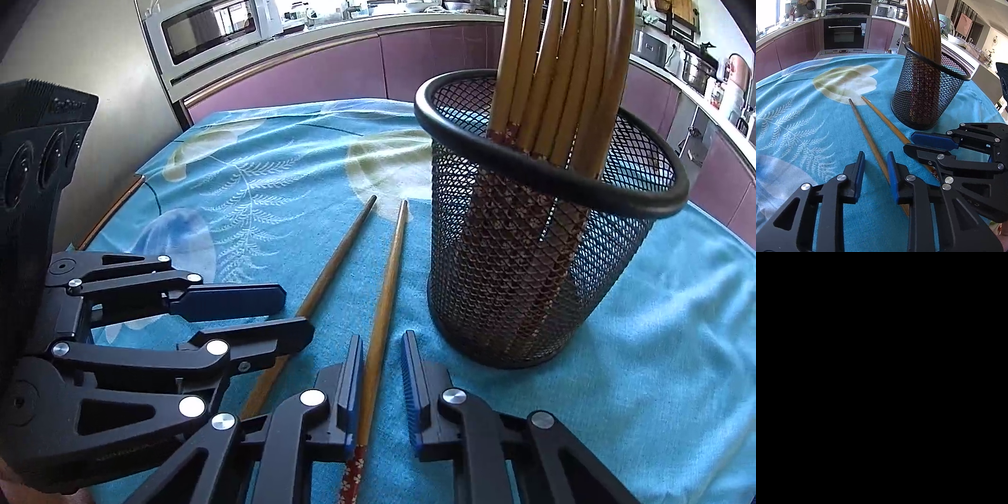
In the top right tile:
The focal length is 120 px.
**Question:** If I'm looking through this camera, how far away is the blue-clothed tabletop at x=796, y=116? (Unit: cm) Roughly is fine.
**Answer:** The blue-clothed tabletop at x=796, y=116 sits about 14 cm away.

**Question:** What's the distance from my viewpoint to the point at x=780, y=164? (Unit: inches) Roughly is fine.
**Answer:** Somewhere near 4 in.

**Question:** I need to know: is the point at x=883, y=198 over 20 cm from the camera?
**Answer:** no

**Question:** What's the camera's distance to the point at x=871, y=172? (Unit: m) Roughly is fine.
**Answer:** Roughly 0.12 m.

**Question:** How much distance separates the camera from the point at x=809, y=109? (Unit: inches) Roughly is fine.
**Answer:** I'd say 6 in.

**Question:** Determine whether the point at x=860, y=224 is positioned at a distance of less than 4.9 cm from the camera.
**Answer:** no

